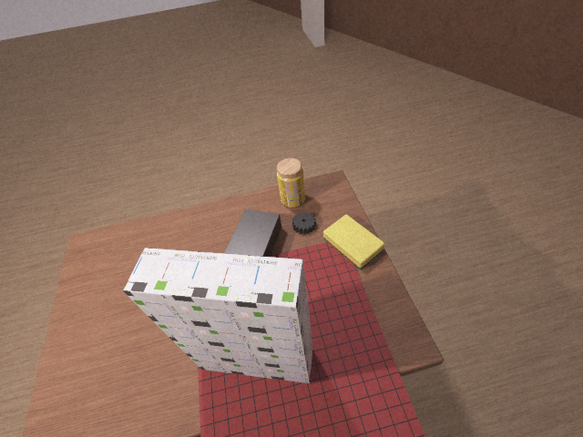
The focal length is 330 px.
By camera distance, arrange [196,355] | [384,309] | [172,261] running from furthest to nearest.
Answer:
[384,309]
[196,355]
[172,261]

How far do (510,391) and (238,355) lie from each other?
3.833 ft

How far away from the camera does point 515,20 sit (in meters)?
2.088

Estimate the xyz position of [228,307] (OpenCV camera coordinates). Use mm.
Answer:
(-68, 96, 359)

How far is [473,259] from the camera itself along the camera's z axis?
4.998ft

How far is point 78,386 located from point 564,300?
1687 mm

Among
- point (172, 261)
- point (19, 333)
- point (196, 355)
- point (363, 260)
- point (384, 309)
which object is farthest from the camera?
point (19, 333)

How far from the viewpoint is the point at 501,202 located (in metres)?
1.722

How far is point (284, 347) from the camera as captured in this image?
1.427 ft

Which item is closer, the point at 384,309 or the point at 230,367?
the point at 230,367

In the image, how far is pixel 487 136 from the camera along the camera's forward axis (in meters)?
2.066

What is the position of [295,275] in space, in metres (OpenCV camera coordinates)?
(0.004, 0.061, 0.359)

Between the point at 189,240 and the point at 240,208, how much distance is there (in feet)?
0.477

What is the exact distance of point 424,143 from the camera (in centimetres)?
207.3

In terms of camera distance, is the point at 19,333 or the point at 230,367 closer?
the point at 230,367

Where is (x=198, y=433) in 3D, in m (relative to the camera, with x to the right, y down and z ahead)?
(-0.149, 0.344, 0.531)

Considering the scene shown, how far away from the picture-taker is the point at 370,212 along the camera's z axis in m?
1.755

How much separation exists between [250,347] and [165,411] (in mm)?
236

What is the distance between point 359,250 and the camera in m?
0.693

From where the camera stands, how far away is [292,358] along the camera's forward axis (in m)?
0.466

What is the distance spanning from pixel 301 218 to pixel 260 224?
0.102 meters

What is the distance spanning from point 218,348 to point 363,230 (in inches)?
15.52

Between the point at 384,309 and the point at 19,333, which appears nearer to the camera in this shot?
the point at 384,309
